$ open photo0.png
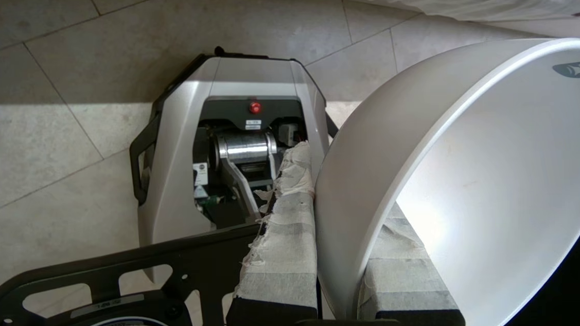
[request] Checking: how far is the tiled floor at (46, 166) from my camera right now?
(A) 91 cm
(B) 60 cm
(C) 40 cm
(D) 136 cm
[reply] (A) 91 cm
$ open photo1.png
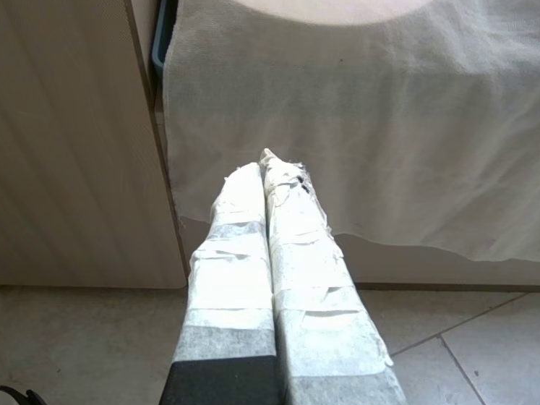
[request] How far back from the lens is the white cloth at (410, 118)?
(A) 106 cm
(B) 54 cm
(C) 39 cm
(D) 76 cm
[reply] (C) 39 cm
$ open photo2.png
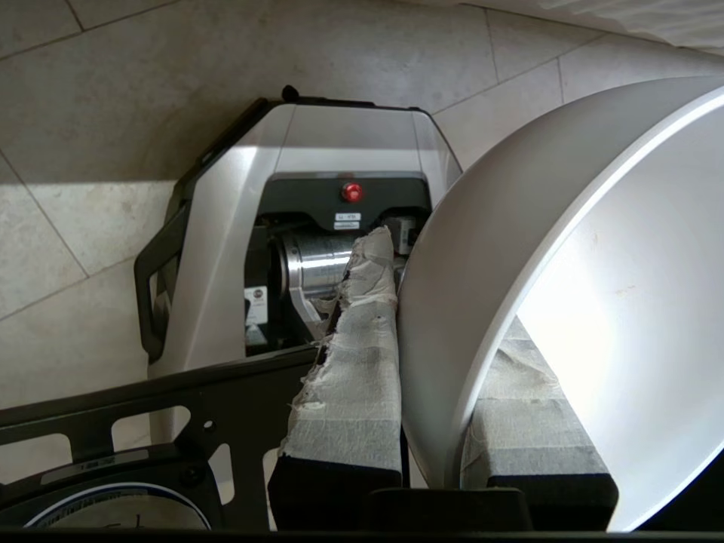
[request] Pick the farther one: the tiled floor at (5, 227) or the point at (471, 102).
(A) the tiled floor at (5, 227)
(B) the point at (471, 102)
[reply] (B) the point at (471, 102)
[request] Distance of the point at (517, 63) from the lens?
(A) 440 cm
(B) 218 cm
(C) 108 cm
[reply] (C) 108 cm
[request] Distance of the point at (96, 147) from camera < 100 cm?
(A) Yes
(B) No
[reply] (A) Yes
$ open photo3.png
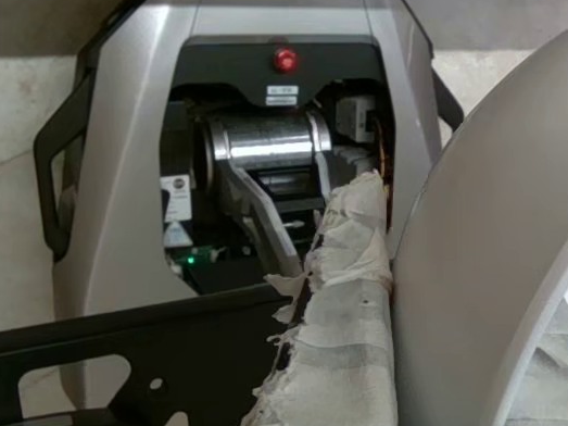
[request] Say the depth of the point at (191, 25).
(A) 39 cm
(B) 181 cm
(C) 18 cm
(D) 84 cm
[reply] (D) 84 cm
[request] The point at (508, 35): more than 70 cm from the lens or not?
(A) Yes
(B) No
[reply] (A) Yes
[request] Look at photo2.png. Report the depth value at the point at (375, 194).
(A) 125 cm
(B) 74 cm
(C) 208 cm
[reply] (B) 74 cm
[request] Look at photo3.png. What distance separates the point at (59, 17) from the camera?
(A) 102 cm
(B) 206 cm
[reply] (A) 102 cm
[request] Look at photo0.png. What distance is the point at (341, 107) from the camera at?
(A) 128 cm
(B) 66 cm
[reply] (A) 128 cm
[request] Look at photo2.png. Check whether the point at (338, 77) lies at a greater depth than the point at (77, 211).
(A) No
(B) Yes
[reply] (B) Yes
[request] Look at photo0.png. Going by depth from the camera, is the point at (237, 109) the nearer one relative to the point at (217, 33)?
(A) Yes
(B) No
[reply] (A) Yes
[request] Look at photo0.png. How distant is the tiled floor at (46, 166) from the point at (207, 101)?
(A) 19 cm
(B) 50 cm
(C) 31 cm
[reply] (B) 50 cm
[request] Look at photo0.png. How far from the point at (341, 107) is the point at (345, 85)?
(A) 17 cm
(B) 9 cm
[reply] (B) 9 cm
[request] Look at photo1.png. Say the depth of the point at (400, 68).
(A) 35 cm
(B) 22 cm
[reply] (A) 35 cm
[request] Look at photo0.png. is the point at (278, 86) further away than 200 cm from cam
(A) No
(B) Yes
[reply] (A) No
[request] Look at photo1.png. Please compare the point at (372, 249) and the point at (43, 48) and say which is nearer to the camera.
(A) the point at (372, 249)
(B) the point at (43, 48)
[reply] (B) the point at (43, 48)
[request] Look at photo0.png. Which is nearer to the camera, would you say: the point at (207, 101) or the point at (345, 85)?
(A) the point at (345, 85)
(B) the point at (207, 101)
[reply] (B) the point at (207, 101)
